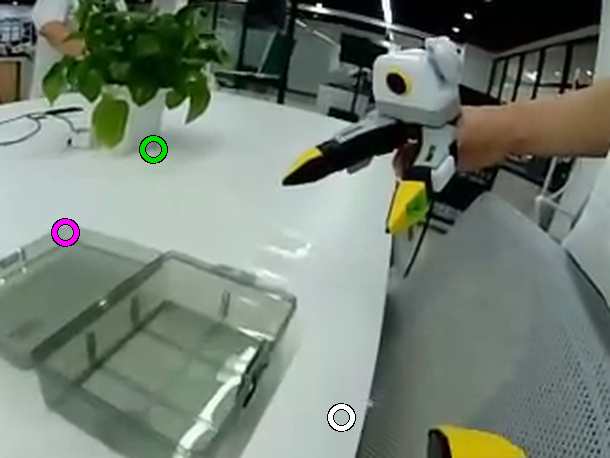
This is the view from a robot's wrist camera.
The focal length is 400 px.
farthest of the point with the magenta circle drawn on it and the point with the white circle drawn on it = point with the magenta circle drawn on it
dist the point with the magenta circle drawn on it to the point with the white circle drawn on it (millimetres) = 298
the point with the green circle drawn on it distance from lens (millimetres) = 739
